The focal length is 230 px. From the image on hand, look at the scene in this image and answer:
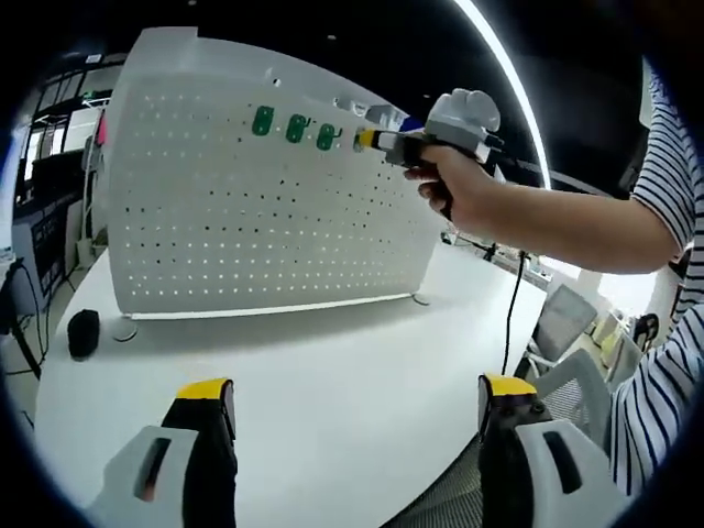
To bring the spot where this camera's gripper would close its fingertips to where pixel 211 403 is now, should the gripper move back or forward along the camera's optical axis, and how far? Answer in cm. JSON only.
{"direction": "back", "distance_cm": 5.6}

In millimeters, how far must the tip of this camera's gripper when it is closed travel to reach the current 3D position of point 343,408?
181

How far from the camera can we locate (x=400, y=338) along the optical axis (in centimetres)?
44.1

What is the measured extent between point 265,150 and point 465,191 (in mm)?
264

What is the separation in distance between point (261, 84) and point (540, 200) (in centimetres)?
35.8

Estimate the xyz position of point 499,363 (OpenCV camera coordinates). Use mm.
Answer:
(325, 206, 416)

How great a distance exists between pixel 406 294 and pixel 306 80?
115.02 inches

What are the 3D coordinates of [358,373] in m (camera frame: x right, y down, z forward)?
(0.006, 0.152, 0.324)

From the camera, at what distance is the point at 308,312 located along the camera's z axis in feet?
1.455

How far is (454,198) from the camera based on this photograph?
209mm

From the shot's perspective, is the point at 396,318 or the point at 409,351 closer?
the point at 409,351

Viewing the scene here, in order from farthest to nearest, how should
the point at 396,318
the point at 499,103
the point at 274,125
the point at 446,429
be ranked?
the point at 499,103 > the point at 396,318 > the point at 274,125 > the point at 446,429

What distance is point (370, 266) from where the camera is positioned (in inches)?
19.92

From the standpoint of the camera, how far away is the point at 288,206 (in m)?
0.341

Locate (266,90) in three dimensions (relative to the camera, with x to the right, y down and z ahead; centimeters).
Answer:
(-12.1, -25.0, 23.4)

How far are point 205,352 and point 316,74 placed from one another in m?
3.212

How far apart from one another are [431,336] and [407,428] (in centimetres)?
26.0

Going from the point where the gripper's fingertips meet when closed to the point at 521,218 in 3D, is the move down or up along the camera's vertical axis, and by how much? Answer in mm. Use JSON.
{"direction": "up", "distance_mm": 96}

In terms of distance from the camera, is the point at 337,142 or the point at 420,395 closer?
the point at 420,395

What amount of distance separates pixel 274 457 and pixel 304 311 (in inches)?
11.60

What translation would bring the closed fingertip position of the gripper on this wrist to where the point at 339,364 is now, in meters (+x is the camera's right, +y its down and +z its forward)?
(-0.020, 0.091, 0.209)

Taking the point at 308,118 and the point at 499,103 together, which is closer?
the point at 308,118

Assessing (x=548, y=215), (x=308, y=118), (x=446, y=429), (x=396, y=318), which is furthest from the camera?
(x=396, y=318)

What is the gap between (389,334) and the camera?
44.3 cm

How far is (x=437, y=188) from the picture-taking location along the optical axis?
25.1 centimetres

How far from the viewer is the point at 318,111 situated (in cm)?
29.2

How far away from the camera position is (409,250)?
56.3 cm
